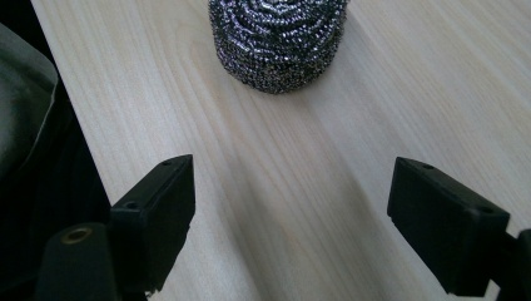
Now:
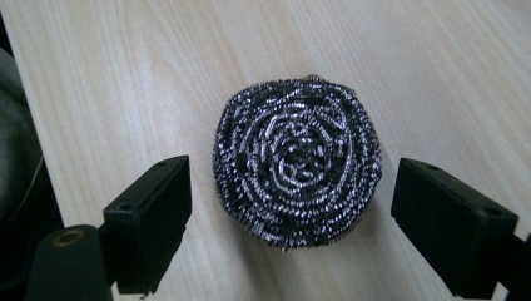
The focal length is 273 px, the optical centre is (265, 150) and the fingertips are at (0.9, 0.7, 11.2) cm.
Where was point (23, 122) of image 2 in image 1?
[25, 88]
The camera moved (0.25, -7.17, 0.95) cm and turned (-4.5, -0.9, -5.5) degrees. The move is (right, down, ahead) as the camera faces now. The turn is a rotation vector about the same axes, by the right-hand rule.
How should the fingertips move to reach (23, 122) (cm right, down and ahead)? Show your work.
In image 1: (25, 88)
Lens distortion: small
Corrected for the turn = (25, 88) rotated by (4.5, 0.9, 5.5) degrees = (35, 43)
Parallax in y = 43 - 122 = -79 px
Pixels from centre = 43 - 150 = -107 px
Depth = (focal length · move down - pixels from centre · move ahead) / parallax = (273 · (-7.17) - (-107) · 0.95) / (-79) = (-1957.41 - (-101.65)) / (-79) = -1855.76 / (-79) = 23.5 cm
Right of the camera ≈ -21.0 cm
Down from the camera ≈ -2.4 cm
From the fingertips = (right, down, depth) - fingertips = (-21.0, -2.4, 23.5) - (0.9, 0.7, 11.2) = (-21.9, -3.1, 12.3) cm
Between the fingers? no
